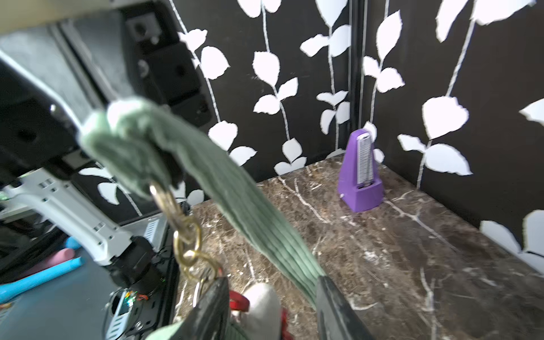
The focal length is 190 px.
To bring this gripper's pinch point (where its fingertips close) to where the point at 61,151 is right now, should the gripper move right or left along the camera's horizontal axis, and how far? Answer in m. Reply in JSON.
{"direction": "left", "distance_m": 0.110}

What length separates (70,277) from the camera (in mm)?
564

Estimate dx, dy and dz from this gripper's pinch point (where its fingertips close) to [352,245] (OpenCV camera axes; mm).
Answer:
(200, 108, 362)

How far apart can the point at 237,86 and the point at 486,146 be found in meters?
0.610

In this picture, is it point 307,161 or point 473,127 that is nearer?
point 473,127

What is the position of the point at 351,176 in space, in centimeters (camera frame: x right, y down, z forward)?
(21.7, 0.5, 50.3)

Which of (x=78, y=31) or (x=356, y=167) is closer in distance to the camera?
(x=78, y=31)

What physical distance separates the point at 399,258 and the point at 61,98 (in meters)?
0.532

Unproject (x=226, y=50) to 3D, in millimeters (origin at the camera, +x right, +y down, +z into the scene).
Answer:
(-122, -333, 546)

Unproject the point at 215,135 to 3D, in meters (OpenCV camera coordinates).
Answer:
(-0.188, -0.127, 0.661)

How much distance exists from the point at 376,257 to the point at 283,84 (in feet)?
1.738

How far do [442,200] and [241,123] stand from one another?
0.615 meters

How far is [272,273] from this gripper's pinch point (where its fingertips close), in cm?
39.0

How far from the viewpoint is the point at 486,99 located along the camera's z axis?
35.1cm

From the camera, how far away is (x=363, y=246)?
17.69 inches

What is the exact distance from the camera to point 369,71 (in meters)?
0.605

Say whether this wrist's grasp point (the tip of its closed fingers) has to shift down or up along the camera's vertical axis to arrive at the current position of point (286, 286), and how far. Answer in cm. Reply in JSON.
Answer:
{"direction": "down", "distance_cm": 17.8}

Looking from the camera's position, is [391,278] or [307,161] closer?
[391,278]

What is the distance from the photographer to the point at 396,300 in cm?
35.6

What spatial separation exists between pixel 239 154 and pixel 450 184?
614 mm

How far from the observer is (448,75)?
39.6 cm

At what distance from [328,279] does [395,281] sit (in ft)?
1.316

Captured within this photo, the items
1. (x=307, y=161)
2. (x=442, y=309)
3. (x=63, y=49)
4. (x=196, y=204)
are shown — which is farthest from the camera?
(x=307, y=161)

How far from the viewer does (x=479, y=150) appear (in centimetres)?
38.3

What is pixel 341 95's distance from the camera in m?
0.692

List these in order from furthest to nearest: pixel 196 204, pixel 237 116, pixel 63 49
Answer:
pixel 196 204 > pixel 237 116 > pixel 63 49

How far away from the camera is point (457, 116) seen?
403 mm
